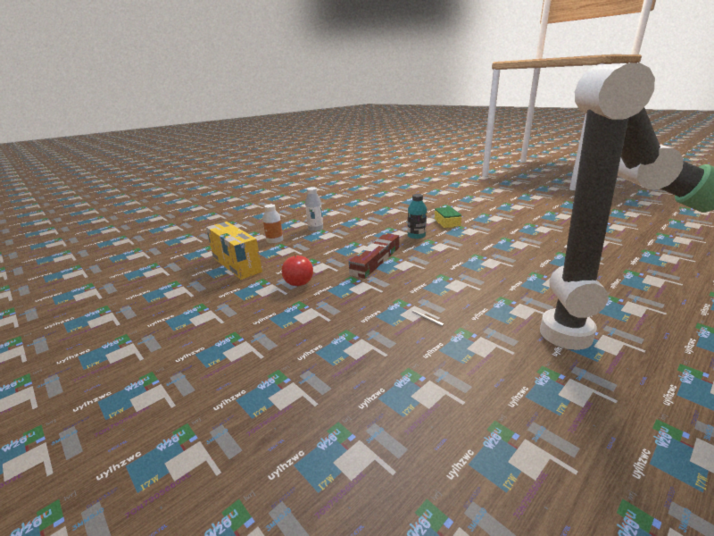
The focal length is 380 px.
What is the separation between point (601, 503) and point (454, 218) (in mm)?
848

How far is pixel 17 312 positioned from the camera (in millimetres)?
825

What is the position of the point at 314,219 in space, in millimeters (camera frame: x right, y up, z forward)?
(-132, 151, 1172)

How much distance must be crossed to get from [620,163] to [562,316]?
269 millimetres

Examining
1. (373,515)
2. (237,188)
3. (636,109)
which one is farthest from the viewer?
(237,188)

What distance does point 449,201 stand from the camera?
4.610 ft

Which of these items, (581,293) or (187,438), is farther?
(581,293)

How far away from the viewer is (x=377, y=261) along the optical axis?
0.932 meters

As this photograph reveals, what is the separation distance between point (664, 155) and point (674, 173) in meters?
0.035

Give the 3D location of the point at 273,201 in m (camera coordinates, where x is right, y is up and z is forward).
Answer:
(-0.333, 0.265, 1.502)

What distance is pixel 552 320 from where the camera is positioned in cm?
65.7

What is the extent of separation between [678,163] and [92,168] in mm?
2759

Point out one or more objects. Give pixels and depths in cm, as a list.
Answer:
- bottle (272,224): 109.0 cm
- box (374,255): 91.5 cm

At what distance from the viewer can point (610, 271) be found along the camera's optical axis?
0.877 metres

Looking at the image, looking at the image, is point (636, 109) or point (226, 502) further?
point (636, 109)

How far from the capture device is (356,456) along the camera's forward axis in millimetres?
477

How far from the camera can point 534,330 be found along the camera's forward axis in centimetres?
68.9

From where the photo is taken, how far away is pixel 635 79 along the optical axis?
45.7 centimetres
